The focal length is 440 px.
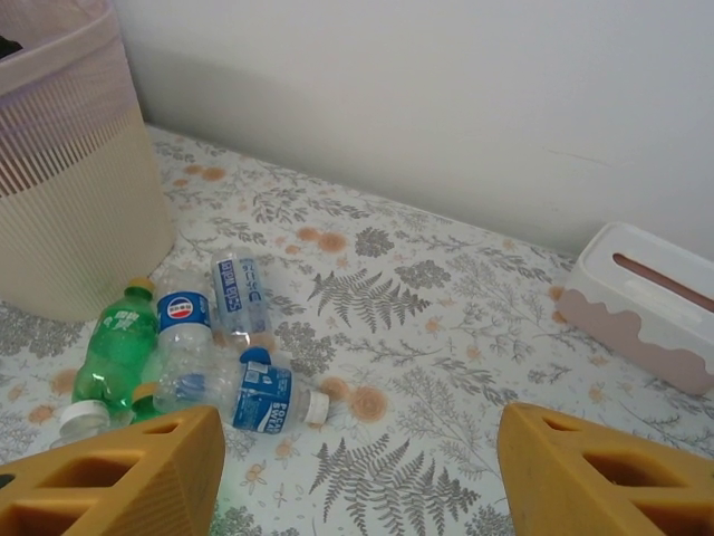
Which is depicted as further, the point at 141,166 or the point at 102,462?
the point at 141,166

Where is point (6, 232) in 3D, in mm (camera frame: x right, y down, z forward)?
(-337, -33, 416)

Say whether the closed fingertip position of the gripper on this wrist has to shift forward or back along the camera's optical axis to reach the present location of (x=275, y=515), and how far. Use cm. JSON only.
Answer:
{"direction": "forward", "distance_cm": 30.3}

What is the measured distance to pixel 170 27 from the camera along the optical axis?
74.2 cm

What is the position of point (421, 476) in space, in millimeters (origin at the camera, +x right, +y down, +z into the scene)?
(61, 202, 423)

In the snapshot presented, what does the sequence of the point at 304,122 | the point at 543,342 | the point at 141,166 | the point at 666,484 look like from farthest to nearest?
1. the point at 304,122
2. the point at 543,342
3. the point at 141,166
4. the point at 666,484

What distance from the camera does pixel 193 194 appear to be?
708 millimetres

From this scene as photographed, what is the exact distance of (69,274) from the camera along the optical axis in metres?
0.477

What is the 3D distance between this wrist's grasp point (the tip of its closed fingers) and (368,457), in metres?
0.374

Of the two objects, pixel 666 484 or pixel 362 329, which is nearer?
pixel 666 484

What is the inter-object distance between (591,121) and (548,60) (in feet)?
0.313

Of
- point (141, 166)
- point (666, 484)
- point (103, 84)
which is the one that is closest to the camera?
point (666, 484)

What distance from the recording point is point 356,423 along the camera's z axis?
0.457 metres

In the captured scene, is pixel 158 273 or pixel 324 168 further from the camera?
pixel 324 168

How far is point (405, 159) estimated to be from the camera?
0.705 m

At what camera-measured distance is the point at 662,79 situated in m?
0.490

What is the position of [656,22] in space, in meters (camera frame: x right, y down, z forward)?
(0.314, -0.257, 0.459)

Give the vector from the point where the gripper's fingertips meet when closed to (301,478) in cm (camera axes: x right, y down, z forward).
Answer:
(-5.5, 16.8, 32.5)

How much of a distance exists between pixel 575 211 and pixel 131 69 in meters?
0.848

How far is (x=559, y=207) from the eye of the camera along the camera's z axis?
0.647 m

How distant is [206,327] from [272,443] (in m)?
0.144

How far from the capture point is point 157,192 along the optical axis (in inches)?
21.45

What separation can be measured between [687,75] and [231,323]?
0.568 meters

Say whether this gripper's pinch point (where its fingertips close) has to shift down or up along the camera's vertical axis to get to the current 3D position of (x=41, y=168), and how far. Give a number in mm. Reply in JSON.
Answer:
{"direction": "up", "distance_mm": 123}

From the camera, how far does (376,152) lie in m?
0.721

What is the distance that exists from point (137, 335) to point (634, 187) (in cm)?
64.1

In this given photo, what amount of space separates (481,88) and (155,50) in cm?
59.5
